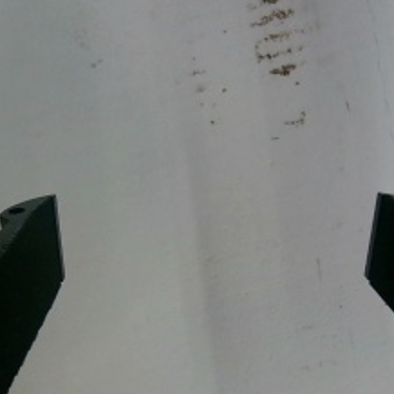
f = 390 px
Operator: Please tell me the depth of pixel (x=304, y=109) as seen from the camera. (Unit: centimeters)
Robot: Maybe 25.5 centimeters.
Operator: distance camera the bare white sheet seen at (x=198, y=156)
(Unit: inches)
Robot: It's roughly 9.9 inches from the lens.
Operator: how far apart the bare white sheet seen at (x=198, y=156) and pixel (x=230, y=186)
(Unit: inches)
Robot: I get 1.1 inches.
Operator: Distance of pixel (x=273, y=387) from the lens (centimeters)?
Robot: The camera is 26.5 centimeters from pixel (x=273, y=387).
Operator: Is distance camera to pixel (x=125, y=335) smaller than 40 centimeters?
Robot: Yes.
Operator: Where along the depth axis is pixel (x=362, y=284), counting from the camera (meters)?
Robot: Around 0.265 meters.
